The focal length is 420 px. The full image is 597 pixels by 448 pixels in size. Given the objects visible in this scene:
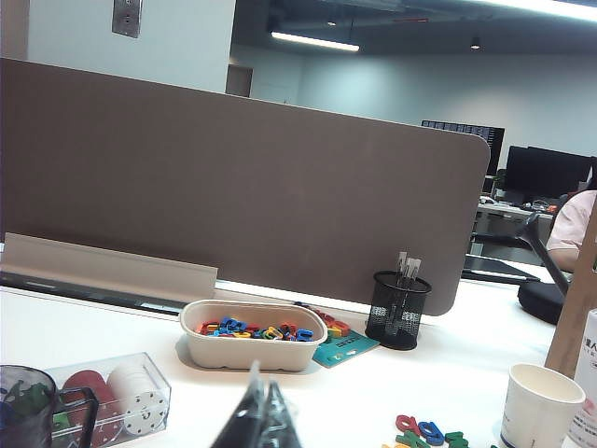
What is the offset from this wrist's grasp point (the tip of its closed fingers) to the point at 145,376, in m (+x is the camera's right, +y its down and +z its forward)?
(-0.143, 0.111, 0.316)

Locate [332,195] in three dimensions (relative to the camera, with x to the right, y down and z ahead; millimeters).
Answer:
(49, -47, 727)

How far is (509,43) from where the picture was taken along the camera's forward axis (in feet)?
15.764

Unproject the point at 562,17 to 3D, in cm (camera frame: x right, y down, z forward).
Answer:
(281.1, -223.6, 461.4)

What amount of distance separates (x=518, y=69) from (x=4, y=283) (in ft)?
17.140

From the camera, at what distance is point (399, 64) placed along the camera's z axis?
5.086m

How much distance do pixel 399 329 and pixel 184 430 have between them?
14.55 inches

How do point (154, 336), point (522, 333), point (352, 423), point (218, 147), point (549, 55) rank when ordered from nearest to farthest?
1. point (352, 423)
2. point (154, 336)
3. point (218, 147)
4. point (522, 333)
5. point (549, 55)

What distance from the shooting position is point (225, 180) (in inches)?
28.75

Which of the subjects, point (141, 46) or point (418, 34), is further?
point (418, 34)

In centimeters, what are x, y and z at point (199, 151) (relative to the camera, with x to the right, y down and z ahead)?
(-17.8, -12.1, 72.1)

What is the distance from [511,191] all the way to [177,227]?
12.444 ft

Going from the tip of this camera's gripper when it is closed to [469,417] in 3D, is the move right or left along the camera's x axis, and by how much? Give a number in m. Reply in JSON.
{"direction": "right", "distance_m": 0.207}

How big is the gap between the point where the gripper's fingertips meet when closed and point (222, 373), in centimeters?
45.1

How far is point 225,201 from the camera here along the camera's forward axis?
738 millimetres

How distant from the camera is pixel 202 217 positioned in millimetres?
746

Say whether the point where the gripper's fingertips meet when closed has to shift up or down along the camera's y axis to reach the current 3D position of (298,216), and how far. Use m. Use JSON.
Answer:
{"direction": "up", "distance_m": 0.049}

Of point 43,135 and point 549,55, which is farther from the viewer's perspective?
point 549,55

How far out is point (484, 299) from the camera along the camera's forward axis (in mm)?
997

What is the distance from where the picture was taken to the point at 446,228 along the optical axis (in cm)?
73.0

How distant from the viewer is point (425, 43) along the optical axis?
4.909m

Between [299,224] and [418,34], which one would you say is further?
[418,34]

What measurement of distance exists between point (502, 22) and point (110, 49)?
4300 mm

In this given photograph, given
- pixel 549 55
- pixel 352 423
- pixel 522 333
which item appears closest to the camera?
pixel 352 423

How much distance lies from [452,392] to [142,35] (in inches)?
91.99

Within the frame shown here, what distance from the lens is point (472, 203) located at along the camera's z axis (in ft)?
2.359

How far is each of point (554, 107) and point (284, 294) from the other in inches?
188.37
